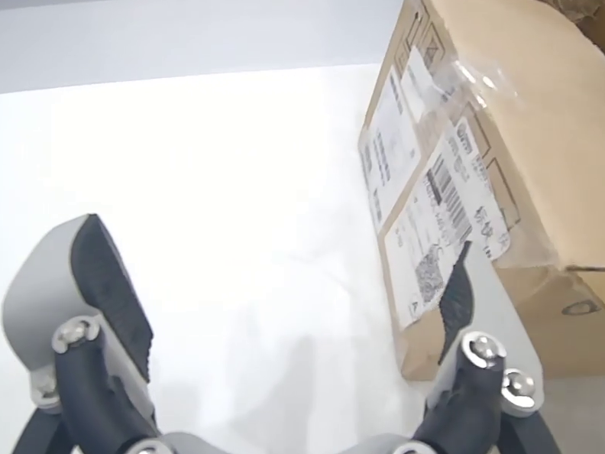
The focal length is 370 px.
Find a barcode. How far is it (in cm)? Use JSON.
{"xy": [429, 275], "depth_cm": 20.9}
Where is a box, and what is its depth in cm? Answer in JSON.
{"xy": [497, 118], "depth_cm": 15.8}
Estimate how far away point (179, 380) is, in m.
0.236
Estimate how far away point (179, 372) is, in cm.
23.9
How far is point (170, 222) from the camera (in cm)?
30.1
